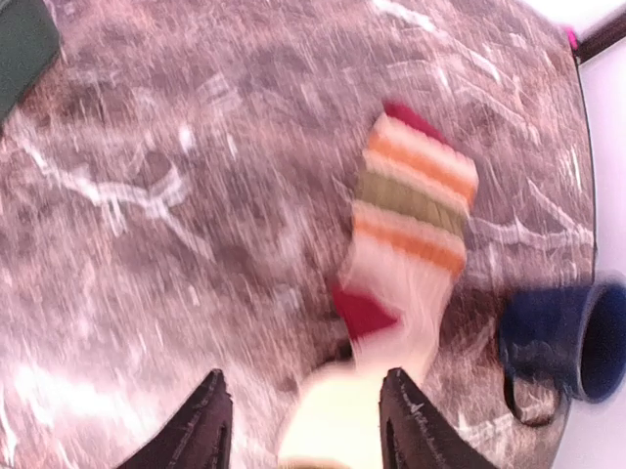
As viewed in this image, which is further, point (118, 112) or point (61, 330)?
point (118, 112)

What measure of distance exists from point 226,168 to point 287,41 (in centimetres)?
11.2

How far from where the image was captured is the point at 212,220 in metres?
0.197

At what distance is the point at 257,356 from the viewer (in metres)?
0.191

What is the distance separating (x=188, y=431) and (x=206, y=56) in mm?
231

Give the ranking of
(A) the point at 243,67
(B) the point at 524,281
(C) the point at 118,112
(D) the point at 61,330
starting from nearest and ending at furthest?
(D) the point at 61,330
(C) the point at 118,112
(A) the point at 243,67
(B) the point at 524,281

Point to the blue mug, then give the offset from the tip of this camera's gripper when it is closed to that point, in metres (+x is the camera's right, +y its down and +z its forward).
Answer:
[572, 342], offset (0.157, 0.012, 0.052)

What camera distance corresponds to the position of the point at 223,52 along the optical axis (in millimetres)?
213

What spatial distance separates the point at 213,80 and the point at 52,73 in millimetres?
134

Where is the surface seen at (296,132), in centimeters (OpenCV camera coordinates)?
(-0.5, -6.7, 21.4)

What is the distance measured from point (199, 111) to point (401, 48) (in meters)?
0.172

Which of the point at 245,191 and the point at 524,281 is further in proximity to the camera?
the point at 524,281

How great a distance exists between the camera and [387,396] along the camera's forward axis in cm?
8.3

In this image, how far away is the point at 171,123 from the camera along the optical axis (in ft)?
0.655

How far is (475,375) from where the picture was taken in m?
0.216

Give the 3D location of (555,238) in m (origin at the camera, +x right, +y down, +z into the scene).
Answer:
(0.230, 0.004, 0.249)

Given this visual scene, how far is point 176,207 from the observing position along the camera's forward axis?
19.4 cm

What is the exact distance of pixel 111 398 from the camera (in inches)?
6.67
